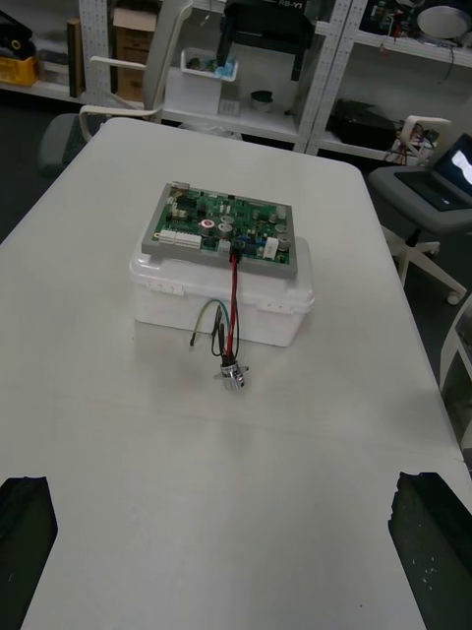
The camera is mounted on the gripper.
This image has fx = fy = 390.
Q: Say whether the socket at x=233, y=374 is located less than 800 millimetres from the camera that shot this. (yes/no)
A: Yes.
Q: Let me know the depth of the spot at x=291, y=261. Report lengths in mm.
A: Roughly 503 millimetres from the viewpoint.
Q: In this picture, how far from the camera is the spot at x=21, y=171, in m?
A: About 2.057 metres from the camera.
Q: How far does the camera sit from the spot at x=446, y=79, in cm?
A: I'd say 274.0 centimetres.
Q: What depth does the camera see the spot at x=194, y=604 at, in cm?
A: The camera is 35.4 centimetres from the spot at x=194, y=604.
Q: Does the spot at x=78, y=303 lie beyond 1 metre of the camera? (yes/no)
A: No.
